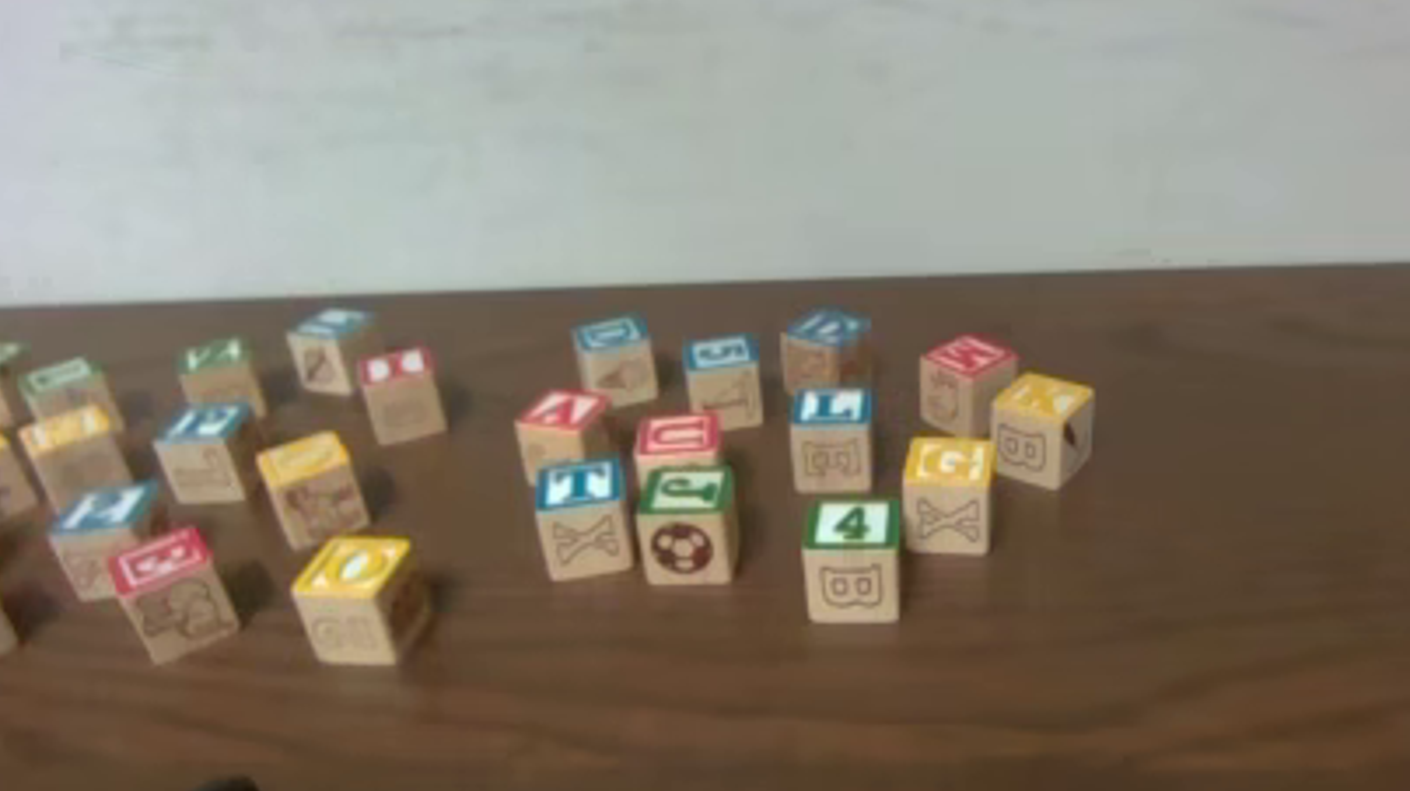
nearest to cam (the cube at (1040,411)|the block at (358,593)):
the block
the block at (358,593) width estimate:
4.1 cm
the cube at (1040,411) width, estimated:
3.6 cm
